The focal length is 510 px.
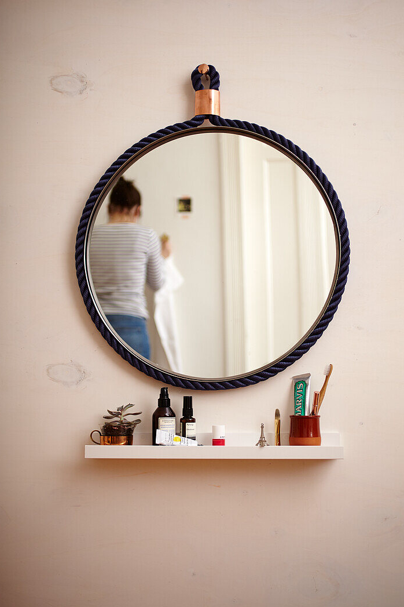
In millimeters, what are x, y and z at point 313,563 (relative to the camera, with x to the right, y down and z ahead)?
(250, 580, 1138)

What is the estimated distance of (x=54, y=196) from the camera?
126 centimetres

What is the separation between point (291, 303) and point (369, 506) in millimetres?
488

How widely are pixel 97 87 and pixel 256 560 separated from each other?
119 cm

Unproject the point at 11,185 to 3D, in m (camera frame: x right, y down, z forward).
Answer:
(-0.47, -0.29, 1.27)

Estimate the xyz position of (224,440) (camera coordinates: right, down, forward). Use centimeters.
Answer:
(5, 30, 112)

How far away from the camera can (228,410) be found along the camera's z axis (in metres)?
1.18

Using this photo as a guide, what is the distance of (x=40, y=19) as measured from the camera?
4.26 ft

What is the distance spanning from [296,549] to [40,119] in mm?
1191

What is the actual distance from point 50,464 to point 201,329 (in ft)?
1.56

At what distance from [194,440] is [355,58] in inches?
38.7

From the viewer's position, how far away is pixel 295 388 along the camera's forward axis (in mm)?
1146

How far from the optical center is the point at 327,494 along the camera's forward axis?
1.15 m

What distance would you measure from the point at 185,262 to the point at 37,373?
0.44 meters

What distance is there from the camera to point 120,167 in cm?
122

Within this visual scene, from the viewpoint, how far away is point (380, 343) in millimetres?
1185

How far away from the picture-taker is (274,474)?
116 cm

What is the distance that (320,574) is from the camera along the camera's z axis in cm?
113
